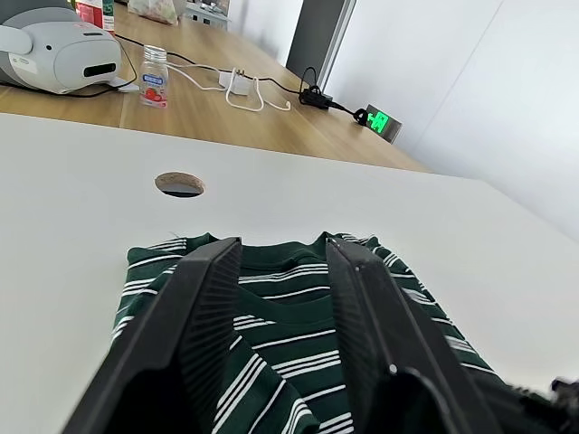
The wooden desk @ <226, 108> is at a depth of 21.2 inches.
Along the camera's viewing axis, the small bottle @ <154, 76> is 16.0 inches out.
The spot at pixel <294, 301> has a depth from the camera of 8.4 inches.
Relative to the camera, the spot at pixel <266, 300> is deeper than the spot at pixel <302, 383> by 1.6 inches.
